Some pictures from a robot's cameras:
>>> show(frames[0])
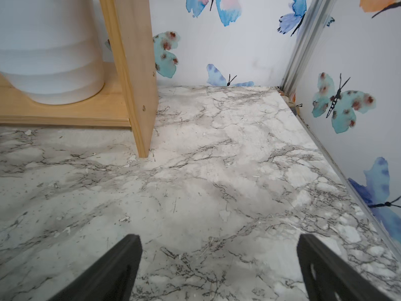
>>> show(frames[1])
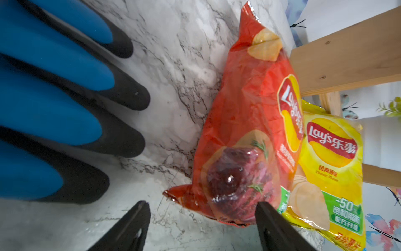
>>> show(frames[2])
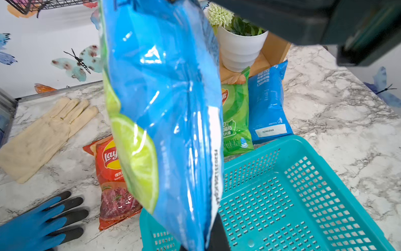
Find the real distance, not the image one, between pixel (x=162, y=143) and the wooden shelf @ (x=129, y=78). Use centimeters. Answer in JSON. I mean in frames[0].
{"result_cm": 13.1}
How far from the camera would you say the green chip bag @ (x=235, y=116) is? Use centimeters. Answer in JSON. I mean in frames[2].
{"result_cm": 37.1}
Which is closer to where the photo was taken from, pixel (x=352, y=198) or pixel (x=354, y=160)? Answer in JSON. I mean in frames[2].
{"result": "pixel (x=352, y=198)"}
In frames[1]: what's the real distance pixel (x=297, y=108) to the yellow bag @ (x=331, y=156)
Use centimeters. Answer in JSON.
{"result_cm": 10.8}
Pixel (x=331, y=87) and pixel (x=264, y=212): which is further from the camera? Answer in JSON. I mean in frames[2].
{"result": "pixel (x=331, y=87)"}
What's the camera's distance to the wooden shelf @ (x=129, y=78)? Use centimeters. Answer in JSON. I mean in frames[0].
{"result_cm": 18.3}
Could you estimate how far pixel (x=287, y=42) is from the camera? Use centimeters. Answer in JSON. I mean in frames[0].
{"result_cm": 39.6}
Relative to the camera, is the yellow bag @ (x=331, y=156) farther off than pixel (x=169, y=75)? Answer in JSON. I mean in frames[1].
{"result": true}
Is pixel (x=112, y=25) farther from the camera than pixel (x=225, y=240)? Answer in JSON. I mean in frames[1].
{"result": false}
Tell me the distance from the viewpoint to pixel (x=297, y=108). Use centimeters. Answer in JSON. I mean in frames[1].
{"result_cm": 14.8}
